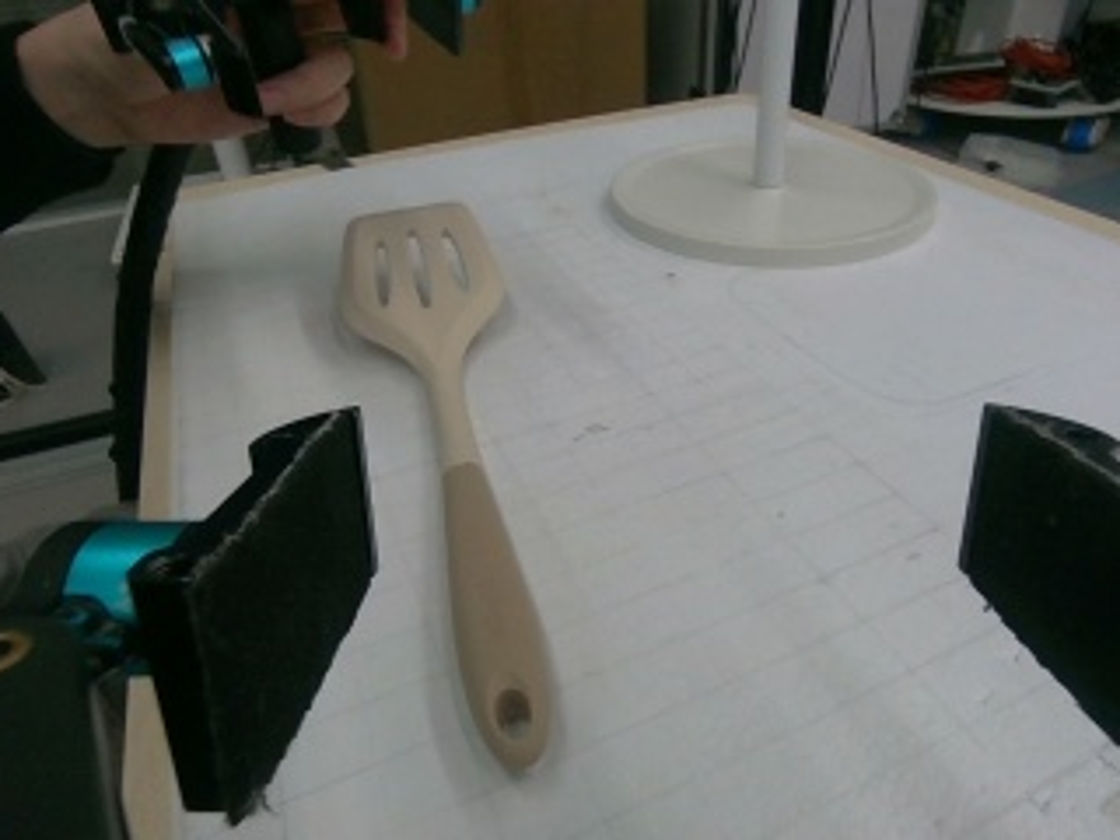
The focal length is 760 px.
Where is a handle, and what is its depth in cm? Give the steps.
Position in the image: (498, 624)
Endpoints: (453, 622), (536, 612)
Apparent size = √((536 − 453)² + (622 − 612)²) = 84 px
True size ≈ 2.4 cm
Depth = focal length × true size / apparent size = 760 × 2.4 / 84 = 21.7 cm
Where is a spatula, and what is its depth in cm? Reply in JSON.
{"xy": [421, 271], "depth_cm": 39.5}
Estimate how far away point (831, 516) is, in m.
0.26
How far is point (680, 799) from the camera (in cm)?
18.6
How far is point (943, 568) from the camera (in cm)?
24.2
